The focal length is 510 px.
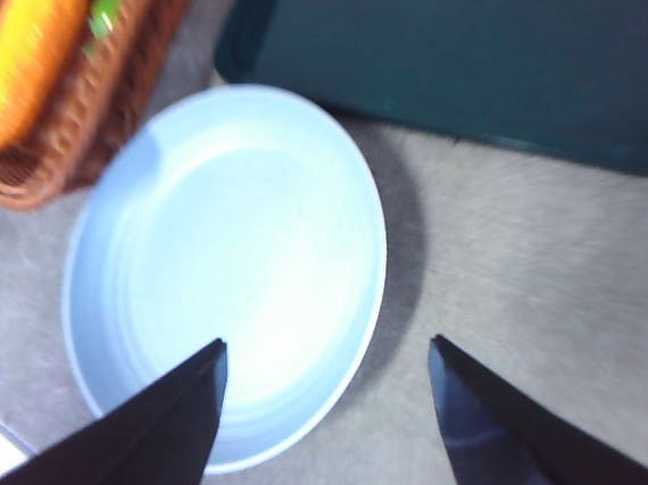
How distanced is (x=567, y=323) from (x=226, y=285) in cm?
17.4

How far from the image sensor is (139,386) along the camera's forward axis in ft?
0.98

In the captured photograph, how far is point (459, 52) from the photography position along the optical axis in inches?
10.17

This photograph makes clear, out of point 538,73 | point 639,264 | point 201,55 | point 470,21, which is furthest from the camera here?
point 201,55

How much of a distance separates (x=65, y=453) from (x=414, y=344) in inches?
7.22

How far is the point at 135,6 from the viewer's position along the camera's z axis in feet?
0.94

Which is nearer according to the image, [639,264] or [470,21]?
[639,264]

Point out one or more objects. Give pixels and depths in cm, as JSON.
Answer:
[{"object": "plate", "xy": [227, 266], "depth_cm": 29.3}]

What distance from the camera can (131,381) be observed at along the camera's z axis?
0.985 ft

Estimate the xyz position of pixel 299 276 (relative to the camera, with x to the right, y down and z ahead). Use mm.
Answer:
(-13, 18, 272)

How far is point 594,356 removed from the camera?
208 mm

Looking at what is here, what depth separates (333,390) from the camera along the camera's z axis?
22.7 cm

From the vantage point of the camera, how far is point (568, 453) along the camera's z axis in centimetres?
7.3

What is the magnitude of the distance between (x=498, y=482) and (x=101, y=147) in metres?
0.30

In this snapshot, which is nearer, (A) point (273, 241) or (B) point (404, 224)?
(B) point (404, 224)

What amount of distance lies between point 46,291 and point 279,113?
20.8cm

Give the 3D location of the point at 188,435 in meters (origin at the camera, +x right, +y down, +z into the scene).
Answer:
(-0.025, 0.036, 0.097)

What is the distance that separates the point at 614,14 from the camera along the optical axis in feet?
0.76
